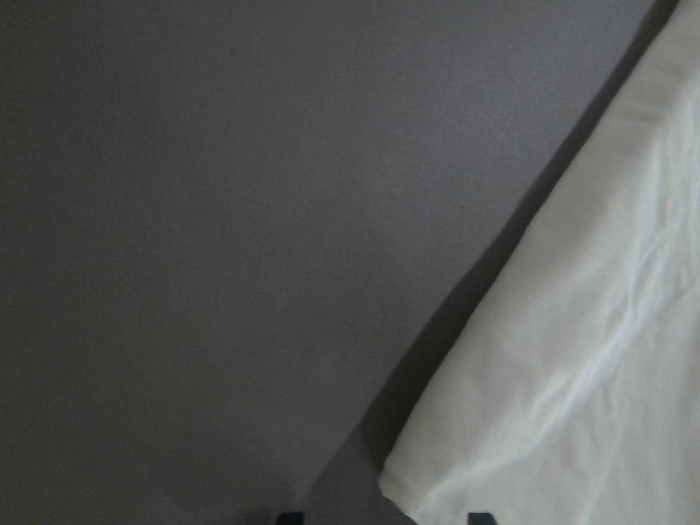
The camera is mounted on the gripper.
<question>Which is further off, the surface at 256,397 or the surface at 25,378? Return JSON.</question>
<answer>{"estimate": "surface at 256,397"}</answer>
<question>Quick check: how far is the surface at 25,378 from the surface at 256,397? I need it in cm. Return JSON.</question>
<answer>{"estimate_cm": 5.8}</answer>
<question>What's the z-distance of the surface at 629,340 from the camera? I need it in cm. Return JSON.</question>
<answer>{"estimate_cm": 21.4}</answer>
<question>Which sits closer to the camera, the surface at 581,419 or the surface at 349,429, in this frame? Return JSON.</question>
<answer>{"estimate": "surface at 349,429"}</answer>
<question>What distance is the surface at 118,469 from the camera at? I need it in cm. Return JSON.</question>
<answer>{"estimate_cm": 13.2}</answer>
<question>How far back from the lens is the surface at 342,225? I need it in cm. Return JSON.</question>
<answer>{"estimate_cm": 15.3}</answer>
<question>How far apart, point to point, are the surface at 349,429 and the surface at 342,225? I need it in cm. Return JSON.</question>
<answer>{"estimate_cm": 6.4}</answer>
